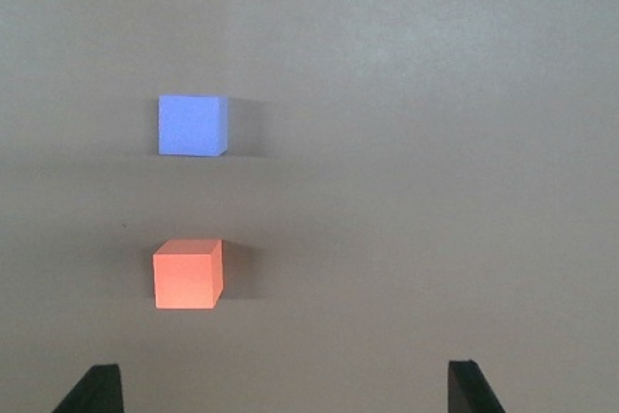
remaining stroke from the gripper tips to the sky-blue block @ (193, 122) (millimeters) ... 404
the sky-blue block @ (193, 122) sideways distance from gripper (millimeters) ... 115 to the left
up/down move to align with the sky-blue block @ (193, 122) (tool frame) (millimeters) ... 63 up
